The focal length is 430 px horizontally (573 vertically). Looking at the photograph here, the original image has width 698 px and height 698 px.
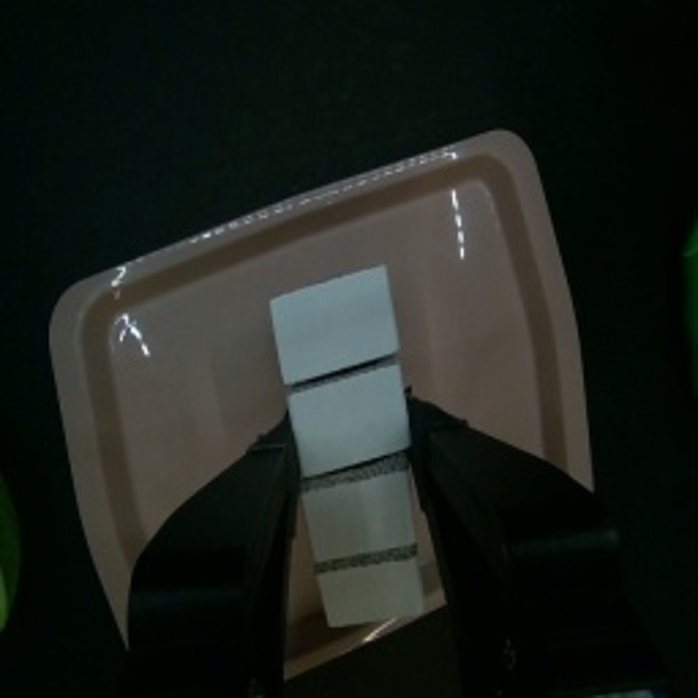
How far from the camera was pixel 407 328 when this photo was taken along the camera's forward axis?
21.0 centimetres

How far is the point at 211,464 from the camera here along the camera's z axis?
202mm

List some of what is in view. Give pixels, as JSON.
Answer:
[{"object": "roll", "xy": [344, 350]}, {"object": "plate", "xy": [164, 355]}]
